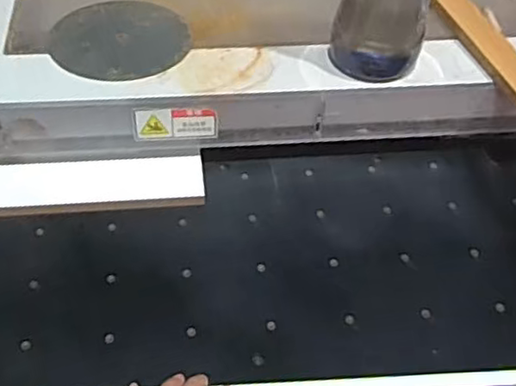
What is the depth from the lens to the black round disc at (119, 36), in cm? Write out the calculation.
Edge pixels: (46, 41), (192, 41)
True size parallel to the image plane ~ 18.7 cm
Size in pixels = 192 - 46 = 146 px
Focal length ~ 640 px
Depth = focal length * true size / size in pixels = 640 * 18.7 / 146 = 82.0 cm
